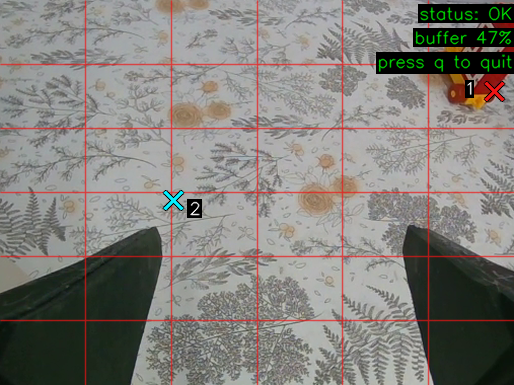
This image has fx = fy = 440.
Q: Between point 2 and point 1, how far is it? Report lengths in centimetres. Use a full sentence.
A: A string stretched from point 1 to point 2 would measure 44.4 cm.
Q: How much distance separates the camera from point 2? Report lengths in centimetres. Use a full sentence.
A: The estimated depth of point 2 from the camera is 45.8 cm.
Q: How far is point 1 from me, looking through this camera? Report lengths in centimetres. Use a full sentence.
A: From the viewpoint of this photo, point 1 is 56.2 cm away.
